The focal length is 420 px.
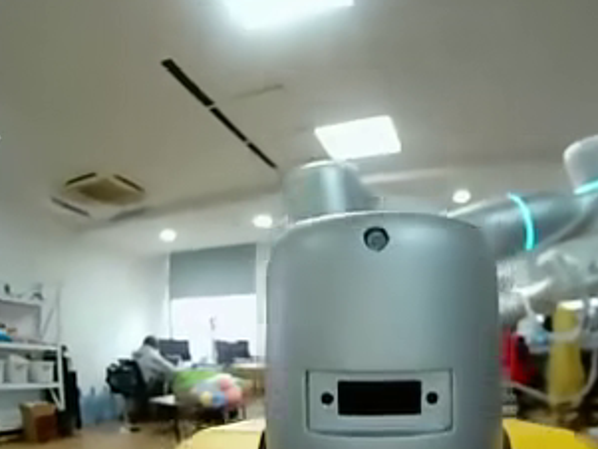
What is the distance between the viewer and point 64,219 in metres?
4.74

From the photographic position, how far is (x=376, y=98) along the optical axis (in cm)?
288.2

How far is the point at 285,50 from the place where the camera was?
2393mm

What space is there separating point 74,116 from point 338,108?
6.701 feet

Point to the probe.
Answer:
(384,410)

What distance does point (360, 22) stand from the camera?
2.17 m

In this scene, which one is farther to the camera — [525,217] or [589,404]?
[589,404]

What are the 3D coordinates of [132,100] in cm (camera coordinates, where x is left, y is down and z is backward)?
(122.2, -87.0, -275.6)

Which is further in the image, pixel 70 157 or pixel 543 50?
pixel 70 157

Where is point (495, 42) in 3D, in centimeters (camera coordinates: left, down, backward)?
(-115.0, -114.7, -221.3)

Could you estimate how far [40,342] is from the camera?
4080 mm

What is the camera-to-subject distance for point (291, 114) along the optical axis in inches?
120.87

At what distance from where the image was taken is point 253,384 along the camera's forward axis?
7.850 ft

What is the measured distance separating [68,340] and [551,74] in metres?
5.52

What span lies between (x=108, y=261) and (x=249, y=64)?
3.75 meters

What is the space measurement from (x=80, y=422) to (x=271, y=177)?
11.851 feet

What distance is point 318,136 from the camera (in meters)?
3.35

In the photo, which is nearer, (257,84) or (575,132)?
(257,84)
